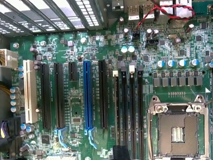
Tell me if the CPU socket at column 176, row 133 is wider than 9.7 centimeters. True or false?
False.

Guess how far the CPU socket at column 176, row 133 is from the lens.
About 20.1 centimeters.

